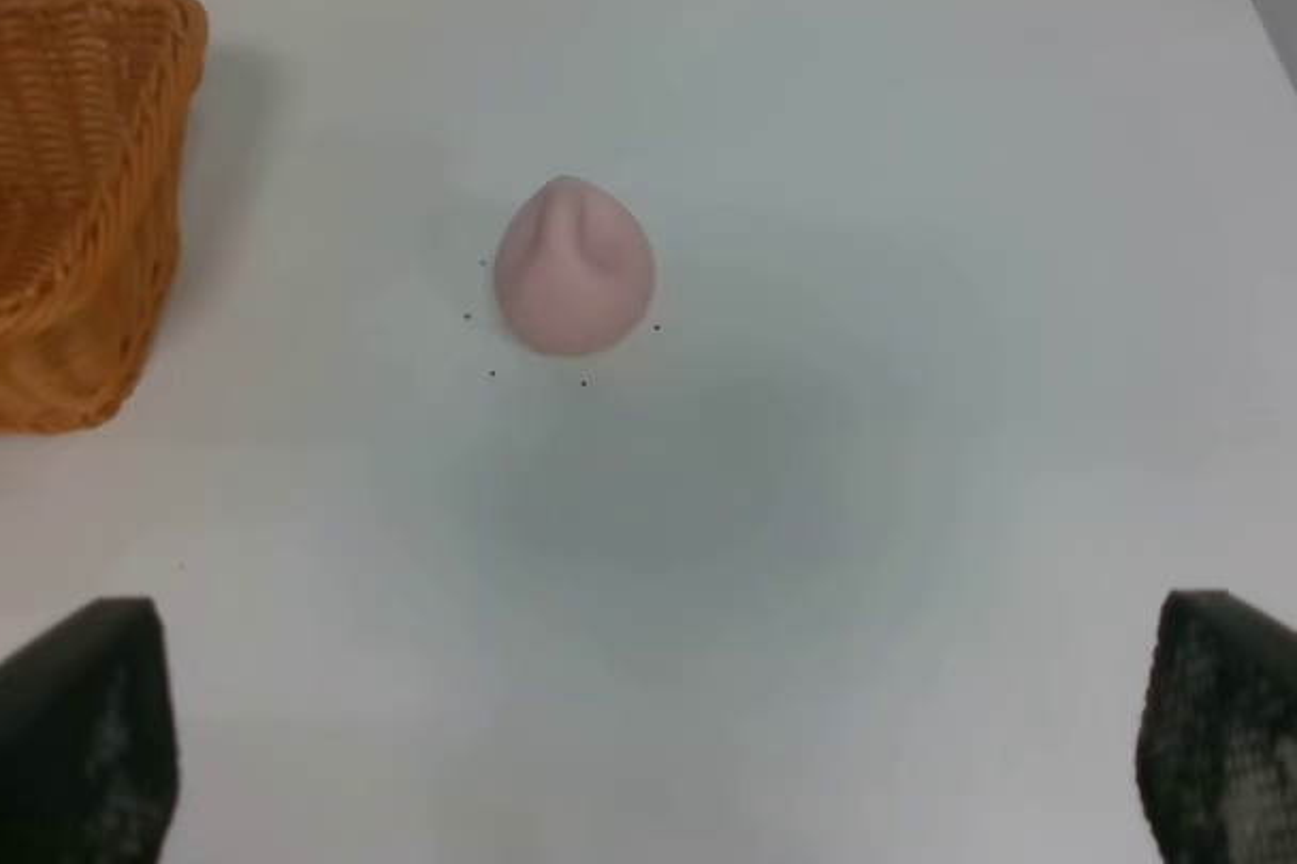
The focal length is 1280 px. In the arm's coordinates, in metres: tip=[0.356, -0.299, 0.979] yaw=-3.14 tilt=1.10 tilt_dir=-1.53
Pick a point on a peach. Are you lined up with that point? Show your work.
Peach: pixel (574, 267)
Spot straight below the gripper: below the picture
Error right in the picture ≈ -0.036 m
Error up in the picture ≈ 0.285 m
Picture right, in the arm's axes = (cos(yaw), sin(yaw)) = (cos(-3.14), sin(-3.14)) = (-1.000, -0.002)
Picture up, in the arm's axes = (-sin(yaw), cos(yaw)) = (0.002, -1.000)
Move = error right × picture right + error up × picture up = -0.036 × (-1.000, -0.002) + 0.285 × (0.002, -1.000) = (0.037, -0.285) m
Target = tip + move = (0.356, -0.299) + (0.037, -0.285) = (0.393, -0.584) m
Distance to move = √(0.037² + (-0.285)²) = 0.287 m
Lined up (within 0.02 m)? 0.287 ≥ 0.02, so no
